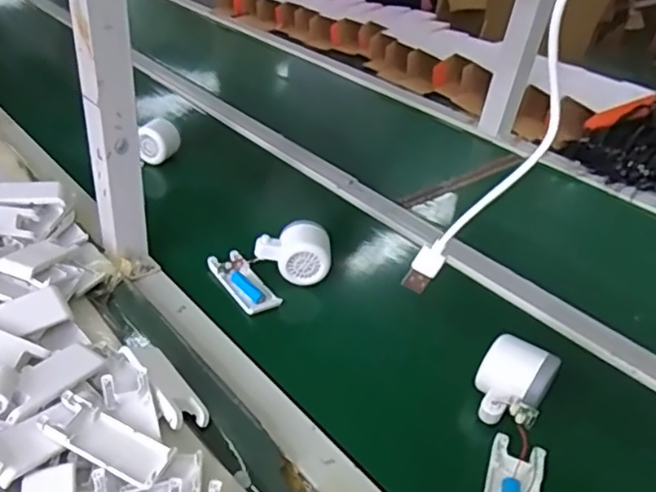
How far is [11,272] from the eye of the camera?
559mm

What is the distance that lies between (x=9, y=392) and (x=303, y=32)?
121.3cm

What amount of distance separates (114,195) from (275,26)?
3.343 feet

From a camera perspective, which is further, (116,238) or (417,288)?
(116,238)

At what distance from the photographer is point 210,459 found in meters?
0.450

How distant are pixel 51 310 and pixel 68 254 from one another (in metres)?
0.116

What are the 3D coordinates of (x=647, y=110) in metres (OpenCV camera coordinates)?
(0.540, -0.230, 1.134)

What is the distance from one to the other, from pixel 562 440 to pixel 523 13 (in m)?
0.627

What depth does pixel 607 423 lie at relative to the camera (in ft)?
2.417

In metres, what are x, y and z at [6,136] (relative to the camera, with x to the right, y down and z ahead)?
(-0.526, -0.180, 0.910)

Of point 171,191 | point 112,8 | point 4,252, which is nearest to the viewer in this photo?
point 112,8

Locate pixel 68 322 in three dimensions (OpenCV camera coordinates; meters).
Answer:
(-0.252, 0.073, 0.536)

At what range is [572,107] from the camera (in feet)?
3.539

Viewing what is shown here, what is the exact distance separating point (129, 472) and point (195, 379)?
121mm

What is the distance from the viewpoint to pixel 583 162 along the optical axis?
39.11 inches

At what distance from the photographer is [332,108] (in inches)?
85.79

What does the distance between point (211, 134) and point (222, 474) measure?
0.588m

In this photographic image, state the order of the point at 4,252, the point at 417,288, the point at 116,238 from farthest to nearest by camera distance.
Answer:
the point at 116,238 → the point at 4,252 → the point at 417,288

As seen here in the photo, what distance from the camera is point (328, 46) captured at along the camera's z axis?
4.714ft

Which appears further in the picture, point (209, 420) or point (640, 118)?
point (640, 118)

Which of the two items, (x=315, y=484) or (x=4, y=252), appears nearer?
(x=315, y=484)

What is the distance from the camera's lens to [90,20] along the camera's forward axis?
50.4 cm

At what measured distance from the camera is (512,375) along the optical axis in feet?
1.785
